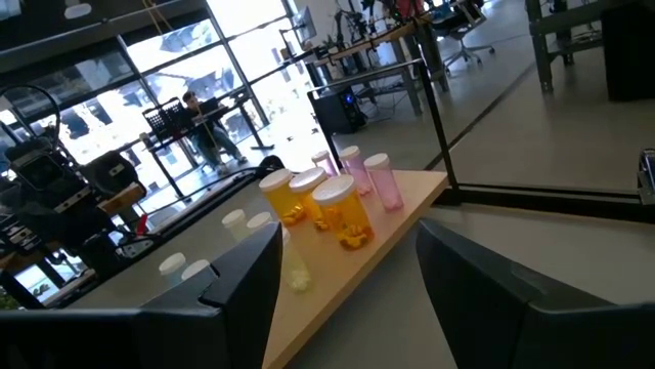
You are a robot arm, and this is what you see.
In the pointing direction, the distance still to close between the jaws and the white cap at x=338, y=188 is 20.4 cm.
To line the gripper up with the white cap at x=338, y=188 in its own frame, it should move 0.4 cm to the right and 6.0 cm down.
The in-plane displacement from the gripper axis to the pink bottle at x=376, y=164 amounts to 4.4 cm to the right and 4.6 cm down.
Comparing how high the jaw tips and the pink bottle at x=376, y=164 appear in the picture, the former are lower.
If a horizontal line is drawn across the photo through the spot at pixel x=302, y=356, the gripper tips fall above it.
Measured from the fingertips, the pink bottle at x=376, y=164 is 24.4 cm away.
